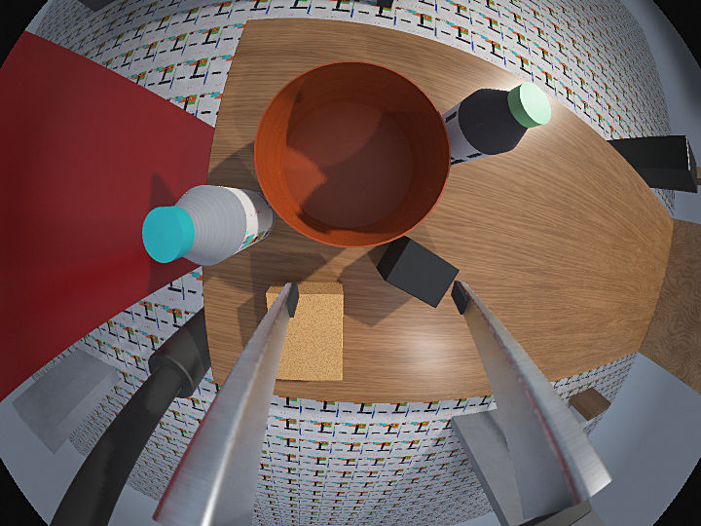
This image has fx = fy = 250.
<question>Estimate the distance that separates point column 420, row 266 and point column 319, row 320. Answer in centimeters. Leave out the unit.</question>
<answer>11.5</answer>
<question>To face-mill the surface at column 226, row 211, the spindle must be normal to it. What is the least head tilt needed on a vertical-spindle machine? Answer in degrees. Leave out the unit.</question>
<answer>64</answer>
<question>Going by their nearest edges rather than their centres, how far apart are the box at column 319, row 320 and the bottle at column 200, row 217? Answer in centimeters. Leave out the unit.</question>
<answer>5.0</answer>
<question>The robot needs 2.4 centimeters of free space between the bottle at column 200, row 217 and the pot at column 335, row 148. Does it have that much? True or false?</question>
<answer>False</answer>
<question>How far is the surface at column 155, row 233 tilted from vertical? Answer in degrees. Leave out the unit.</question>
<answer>90</answer>
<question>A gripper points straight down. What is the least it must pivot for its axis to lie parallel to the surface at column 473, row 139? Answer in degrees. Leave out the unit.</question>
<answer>1</answer>
